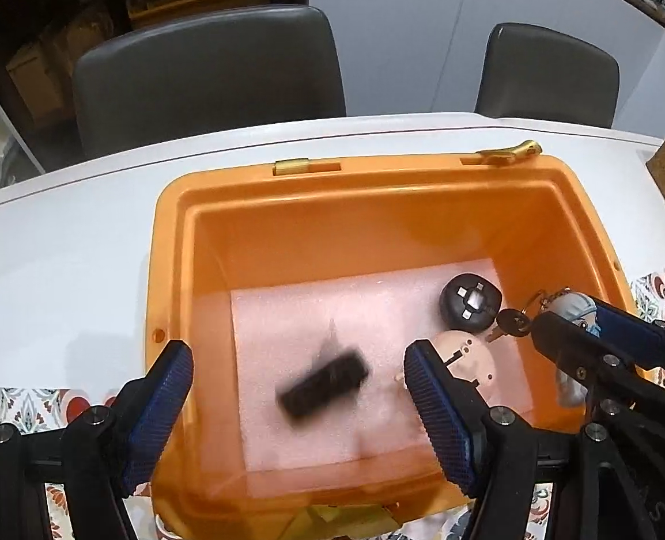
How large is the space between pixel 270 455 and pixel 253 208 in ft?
0.614

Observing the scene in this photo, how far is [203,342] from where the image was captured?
18.4 centimetres

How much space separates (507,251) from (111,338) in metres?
0.380

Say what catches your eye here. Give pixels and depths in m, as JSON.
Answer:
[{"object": "orange bin", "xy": [360, 173], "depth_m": 0.201}, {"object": "pale pink toy", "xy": [466, 354], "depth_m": 0.253}]

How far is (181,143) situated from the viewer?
1.290 feet

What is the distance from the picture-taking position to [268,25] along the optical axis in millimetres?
372

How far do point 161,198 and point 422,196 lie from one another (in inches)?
6.30

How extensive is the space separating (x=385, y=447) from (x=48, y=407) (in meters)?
0.314

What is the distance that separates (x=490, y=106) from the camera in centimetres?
45.2

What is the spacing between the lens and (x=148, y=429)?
7.2 centimetres

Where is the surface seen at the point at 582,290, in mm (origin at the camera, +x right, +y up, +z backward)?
(183, -17, -211)

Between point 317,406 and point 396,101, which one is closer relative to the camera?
point 317,406

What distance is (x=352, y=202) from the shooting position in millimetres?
215

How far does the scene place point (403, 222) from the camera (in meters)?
0.245

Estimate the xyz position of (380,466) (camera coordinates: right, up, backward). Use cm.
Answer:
(3.6, -13.6, -21.8)

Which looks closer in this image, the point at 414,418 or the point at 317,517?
the point at 317,517

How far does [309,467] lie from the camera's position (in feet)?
0.805

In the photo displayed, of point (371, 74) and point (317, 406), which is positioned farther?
point (371, 74)
